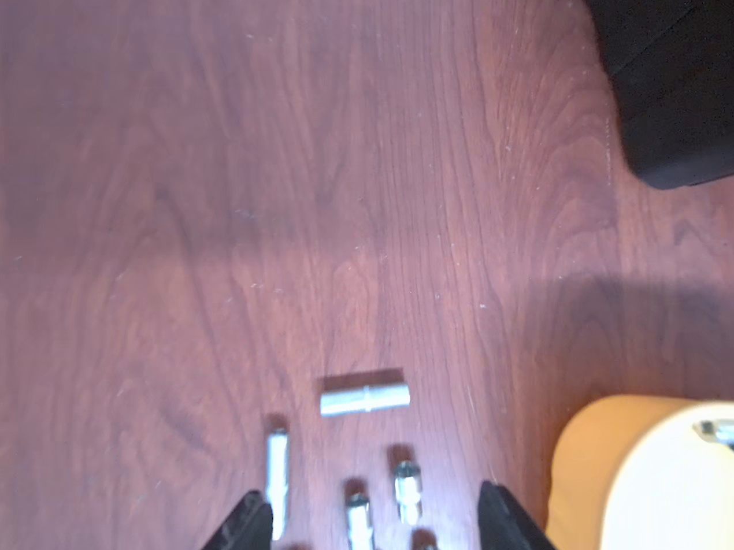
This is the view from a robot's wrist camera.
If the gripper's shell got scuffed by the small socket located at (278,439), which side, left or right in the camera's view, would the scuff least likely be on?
Right
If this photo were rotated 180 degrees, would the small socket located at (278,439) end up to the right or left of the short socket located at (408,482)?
Right
